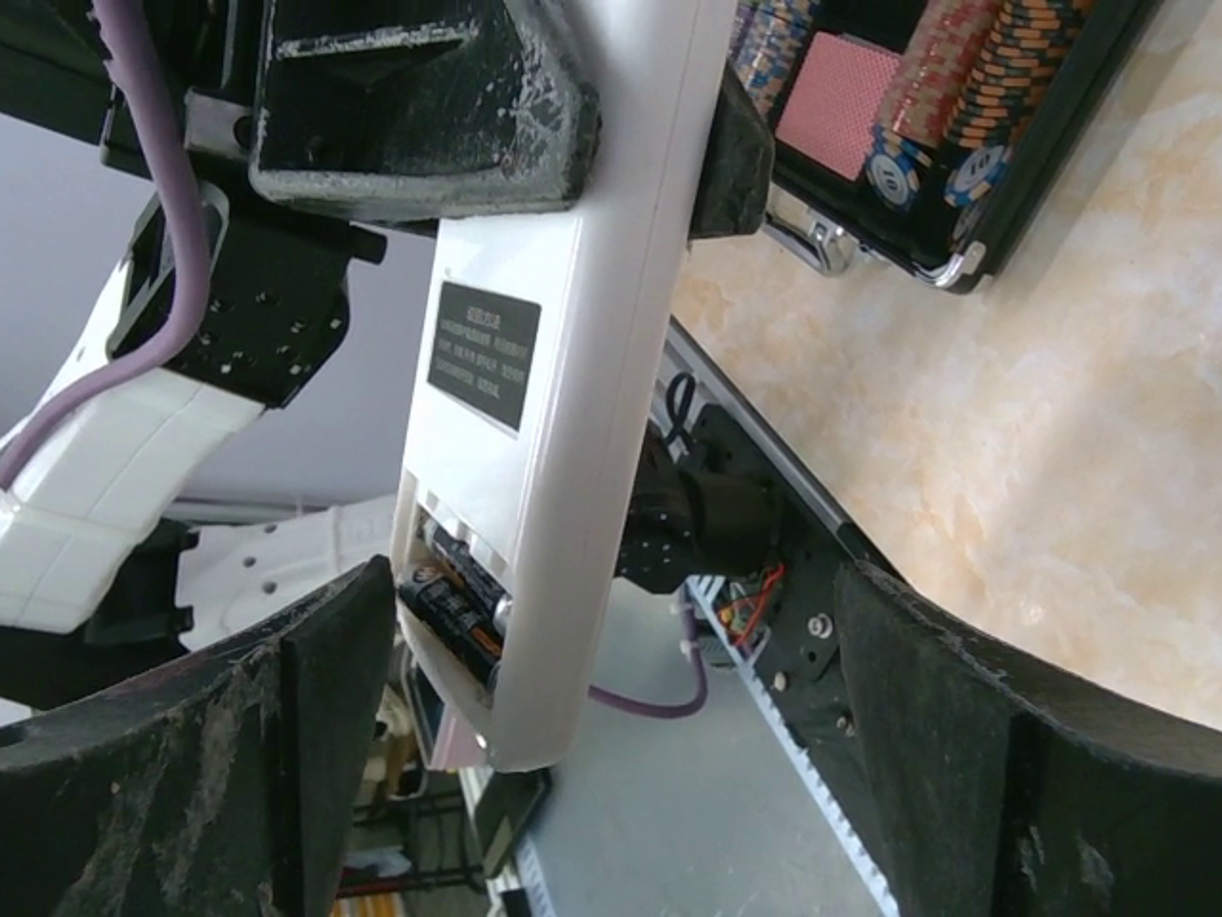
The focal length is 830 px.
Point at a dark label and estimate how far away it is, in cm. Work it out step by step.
Location: (485, 329)
Edges: (472, 405), (492, 292)
Size in pixels = √((492 - 472)² + (405 - 292)²) = 115 px
True size ≈ 1.7 cm
Depth = focal length · true size / size in pixels = 830 · 1.7 / 115 = 12.3 cm
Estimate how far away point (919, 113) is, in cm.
38.7
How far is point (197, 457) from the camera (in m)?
0.312
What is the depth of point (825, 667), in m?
0.454
